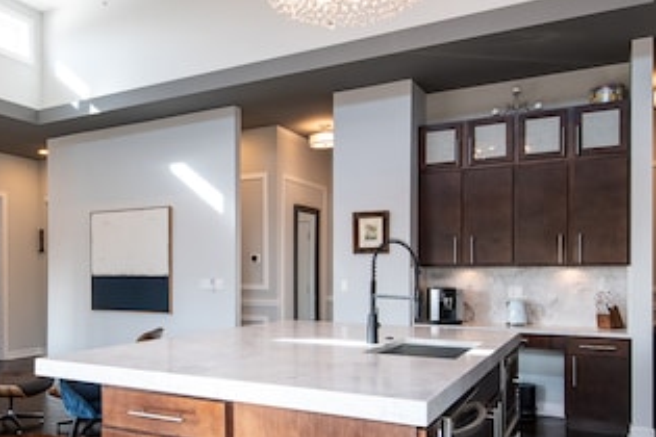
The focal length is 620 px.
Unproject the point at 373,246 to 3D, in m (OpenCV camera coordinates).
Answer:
(0.40, 0.28, 6.13)

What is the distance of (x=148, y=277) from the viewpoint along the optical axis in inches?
277

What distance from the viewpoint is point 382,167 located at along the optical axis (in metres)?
6.22

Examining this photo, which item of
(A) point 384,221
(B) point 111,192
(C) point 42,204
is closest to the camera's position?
(A) point 384,221

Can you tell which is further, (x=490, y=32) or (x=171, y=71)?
(x=171, y=71)

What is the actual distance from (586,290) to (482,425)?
13.2 ft

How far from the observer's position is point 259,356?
242cm

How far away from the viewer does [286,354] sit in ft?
8.23

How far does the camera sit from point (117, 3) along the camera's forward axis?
22.5ft

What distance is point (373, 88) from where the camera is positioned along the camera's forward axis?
6.34 metres

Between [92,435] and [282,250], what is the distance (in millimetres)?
3844

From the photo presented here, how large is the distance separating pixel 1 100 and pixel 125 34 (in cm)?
160

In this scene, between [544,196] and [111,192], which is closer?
[544,196]

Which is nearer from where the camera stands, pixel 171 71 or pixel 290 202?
pixel 171 71

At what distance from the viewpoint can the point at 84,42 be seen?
23.0ft

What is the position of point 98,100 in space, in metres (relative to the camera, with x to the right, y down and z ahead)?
(-2.59, -1.33, 6.77)

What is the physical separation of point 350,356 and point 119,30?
5.61m

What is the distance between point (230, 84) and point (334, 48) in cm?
113

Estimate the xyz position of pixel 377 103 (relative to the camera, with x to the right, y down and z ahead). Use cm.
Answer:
(43, -110, 630)

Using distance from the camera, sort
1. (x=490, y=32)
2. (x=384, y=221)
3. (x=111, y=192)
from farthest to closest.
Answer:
1. (x=111, y=192)
2. (x=384, y=221)
3. (x=490, y=32)

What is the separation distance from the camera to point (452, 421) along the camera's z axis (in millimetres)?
1901

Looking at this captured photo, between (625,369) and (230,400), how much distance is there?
424 centimetres

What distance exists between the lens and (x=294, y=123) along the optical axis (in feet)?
26.2
